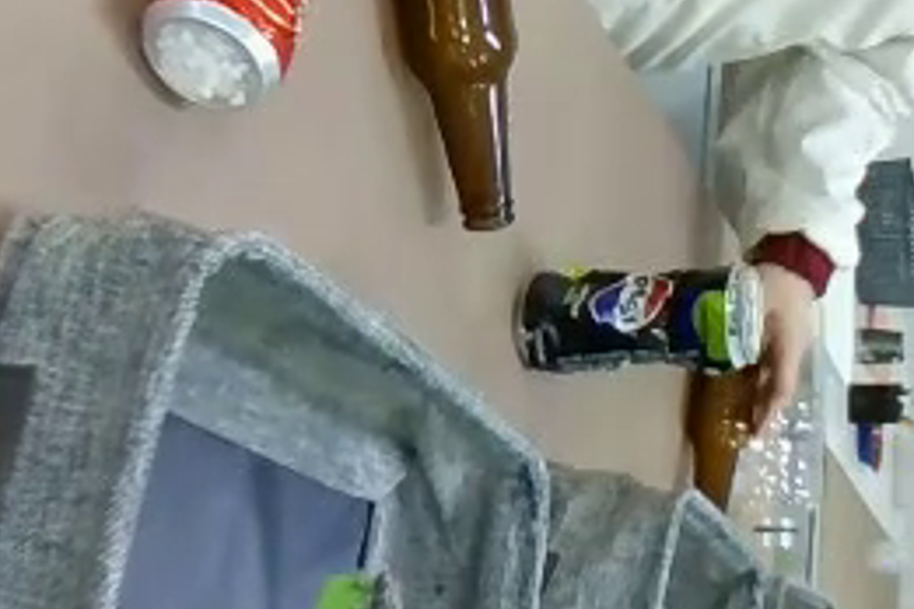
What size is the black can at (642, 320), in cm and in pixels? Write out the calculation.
Physical size ≈ 13.6 cm
Opposite edges: (516, 320), (761, 320)
Size in pixels = 761 - 516 = 245 px
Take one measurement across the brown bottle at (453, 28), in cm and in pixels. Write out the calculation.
Physical size ≈ 5.4 cm
Opposite edges: (400, 36), (514, 20)
Size in pixels = √((514 - 400)² + (36 - 20)²) = 115 px
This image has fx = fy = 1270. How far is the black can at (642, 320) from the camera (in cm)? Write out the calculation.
Distance from the camera = focal length · physical size / size in pixels = 1270 · 13.6 / 245 = 70.5 cm
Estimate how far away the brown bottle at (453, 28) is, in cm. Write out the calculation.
Distance from the camera = focal length · physical size / size in pixels = 1270 · 5.4 / 115 = 59.6 cm
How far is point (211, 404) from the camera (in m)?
0.44
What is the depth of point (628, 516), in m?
0.61
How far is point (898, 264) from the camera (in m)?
2.28
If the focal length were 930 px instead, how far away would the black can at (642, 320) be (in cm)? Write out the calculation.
Distance from the camera = focal length · physical size / size in pixels = 930 · 13.6 / 245 = 51.6 cm
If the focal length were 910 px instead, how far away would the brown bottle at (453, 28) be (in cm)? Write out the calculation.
Distance from the camera = focal length · physical size / size in pixels = 910 · 5.4 / 115 = 42.7 cm
